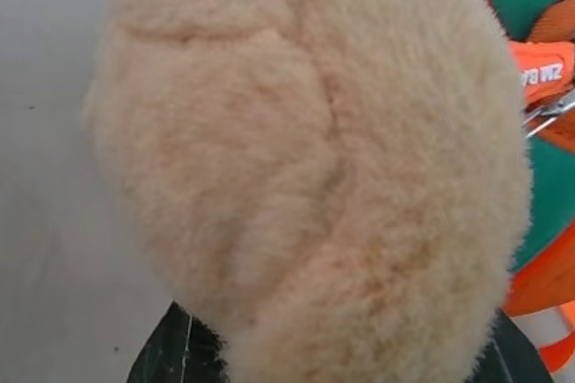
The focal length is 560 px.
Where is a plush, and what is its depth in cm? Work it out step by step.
Location: (305, 100)
Edges: (142, 235), (505, 44)
Size in pixels = sqrt((505 - 142)^2 + (235 - 44)^2) = 410 px
Physical size ≈ 4.5 cm
Depth = focal length * physical size / size in pixels = 560 * 4.5 / 410 = 6.1 cm
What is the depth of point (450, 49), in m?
0.057
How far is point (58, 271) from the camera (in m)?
0.131
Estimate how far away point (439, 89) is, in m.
0.055
